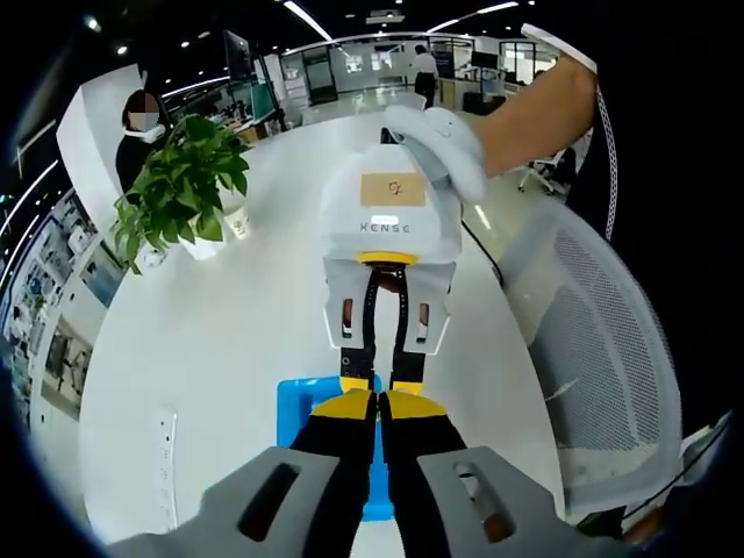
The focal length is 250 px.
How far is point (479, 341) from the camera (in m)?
0.315
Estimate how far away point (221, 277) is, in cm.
46.6
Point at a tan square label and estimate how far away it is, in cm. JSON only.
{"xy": [384, 188], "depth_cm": 9.3}
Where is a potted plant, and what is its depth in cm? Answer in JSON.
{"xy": [171, 206], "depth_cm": 35.4}
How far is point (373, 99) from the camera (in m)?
4.085
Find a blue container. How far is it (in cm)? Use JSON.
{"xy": [298, 395], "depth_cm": 27.7}
